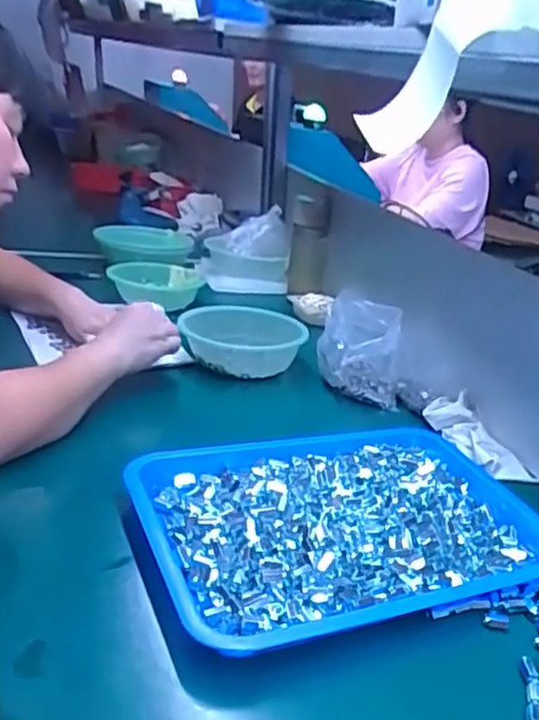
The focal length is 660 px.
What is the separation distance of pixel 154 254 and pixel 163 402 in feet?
1.64

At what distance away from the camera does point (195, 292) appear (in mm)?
1271

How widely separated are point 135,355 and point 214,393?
138mm

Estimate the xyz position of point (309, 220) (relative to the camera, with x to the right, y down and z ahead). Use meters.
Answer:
(0.084, -0.250, 1.334)

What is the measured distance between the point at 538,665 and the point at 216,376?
647mm

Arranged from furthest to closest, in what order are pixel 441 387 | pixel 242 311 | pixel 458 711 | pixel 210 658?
pixel 242 311 → pixel 441 387 → pixel 210 658 → pixel 458 711

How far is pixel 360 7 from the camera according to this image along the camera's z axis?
3.649 feet

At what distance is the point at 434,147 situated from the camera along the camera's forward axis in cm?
227.9

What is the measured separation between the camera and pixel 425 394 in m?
0.94

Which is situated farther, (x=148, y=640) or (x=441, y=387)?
(x=441, y=387)

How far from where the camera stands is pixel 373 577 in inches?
21.73

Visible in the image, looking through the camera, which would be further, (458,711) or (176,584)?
(176,584)

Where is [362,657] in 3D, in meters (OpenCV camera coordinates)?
(0.074, 0.241, 0.494)

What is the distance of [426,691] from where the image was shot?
0.46 meters

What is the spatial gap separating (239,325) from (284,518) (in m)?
0.53

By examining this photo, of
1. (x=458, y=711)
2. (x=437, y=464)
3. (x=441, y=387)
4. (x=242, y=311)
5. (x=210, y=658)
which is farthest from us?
(x=242, y=311)

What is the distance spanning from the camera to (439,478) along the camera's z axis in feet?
2.30

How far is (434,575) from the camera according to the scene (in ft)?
1.82

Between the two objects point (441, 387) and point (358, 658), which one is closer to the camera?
point (358, 658)

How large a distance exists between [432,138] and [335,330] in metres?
1.48

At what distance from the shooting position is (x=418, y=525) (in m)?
0.62

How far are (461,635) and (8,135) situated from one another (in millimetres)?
771

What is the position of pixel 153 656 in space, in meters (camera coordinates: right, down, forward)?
(-0.089, 0.224, 0.481)
